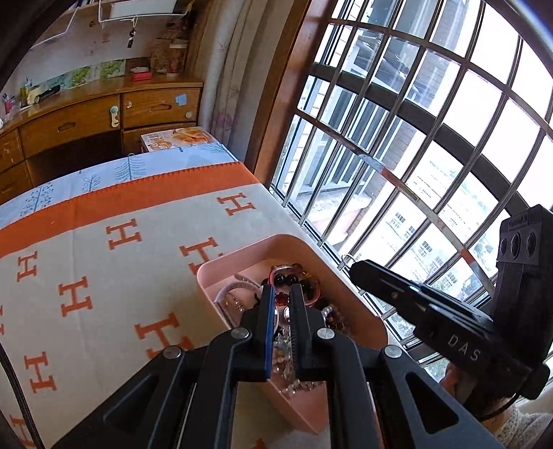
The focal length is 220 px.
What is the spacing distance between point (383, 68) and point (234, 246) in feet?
1.986

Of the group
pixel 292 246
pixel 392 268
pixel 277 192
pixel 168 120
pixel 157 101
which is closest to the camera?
pixel 292 246

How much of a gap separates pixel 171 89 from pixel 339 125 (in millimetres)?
649

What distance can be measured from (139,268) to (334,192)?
66.7 cm

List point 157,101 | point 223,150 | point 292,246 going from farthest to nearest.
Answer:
point 157,101 → point 223,150 → point 292,246

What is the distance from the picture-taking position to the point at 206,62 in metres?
0.671

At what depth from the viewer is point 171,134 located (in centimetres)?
65.9

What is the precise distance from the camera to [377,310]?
24.83 inches

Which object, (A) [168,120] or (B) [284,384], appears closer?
(B) [284,384]

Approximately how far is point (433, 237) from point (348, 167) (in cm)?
34.1

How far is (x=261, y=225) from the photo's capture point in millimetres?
312

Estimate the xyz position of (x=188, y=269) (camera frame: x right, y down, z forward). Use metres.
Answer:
(-0.100, 0.050, 0.229)

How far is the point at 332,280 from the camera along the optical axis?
0.227 metres

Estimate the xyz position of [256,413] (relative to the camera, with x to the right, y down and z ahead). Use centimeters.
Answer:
(-1.8, 16.8, 13.9)

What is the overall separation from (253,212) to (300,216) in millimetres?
583

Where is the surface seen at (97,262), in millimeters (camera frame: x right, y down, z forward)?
(-213, 41, 192)

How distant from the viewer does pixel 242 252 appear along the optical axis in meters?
0.218

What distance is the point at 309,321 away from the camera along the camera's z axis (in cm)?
8.5

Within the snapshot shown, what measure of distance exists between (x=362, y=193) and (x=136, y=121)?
0.874 m

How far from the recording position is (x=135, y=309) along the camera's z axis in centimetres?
17.6

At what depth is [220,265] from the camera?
0.207m

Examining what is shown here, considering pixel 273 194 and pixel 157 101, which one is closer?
pixel 157 101

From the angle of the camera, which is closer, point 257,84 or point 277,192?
point 257,84
